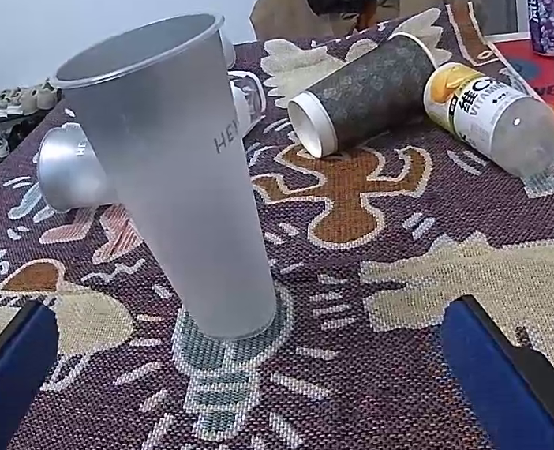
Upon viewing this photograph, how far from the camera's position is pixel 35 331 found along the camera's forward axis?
0.102 metres

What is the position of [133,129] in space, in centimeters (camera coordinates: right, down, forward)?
(-6.1, -4.0, 19.8)

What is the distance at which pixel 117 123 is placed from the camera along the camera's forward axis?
19.6 cm

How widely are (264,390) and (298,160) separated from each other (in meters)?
0.252

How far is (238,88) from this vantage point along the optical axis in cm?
50.0

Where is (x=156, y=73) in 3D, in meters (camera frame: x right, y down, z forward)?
(-0.048, -0.060, 0.183)

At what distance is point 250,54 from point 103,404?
55.7 cm

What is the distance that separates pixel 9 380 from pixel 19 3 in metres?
2.288

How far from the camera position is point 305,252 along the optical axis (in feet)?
1.162

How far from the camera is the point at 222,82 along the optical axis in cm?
21.0

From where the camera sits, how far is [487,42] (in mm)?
610

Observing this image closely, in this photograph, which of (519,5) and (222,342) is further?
(519,5)

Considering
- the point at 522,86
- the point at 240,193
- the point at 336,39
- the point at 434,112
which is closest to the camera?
the point at 240,193

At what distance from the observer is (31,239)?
449 millimetres

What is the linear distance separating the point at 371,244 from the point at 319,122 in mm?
129

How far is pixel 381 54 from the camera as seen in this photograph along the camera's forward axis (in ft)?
1.423

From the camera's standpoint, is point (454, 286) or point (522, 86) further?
point (522, 86)

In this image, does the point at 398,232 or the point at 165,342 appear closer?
the point at 165,342

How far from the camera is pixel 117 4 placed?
1.819 metres

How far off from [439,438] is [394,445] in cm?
2.3

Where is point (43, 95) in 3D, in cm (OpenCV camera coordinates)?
(-101.2, -54.2, 186.4)

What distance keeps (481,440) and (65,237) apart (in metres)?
0.392

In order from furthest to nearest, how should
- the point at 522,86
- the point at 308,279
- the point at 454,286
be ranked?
the point at 522,86 > the point at 308,279 > the point at 454,286
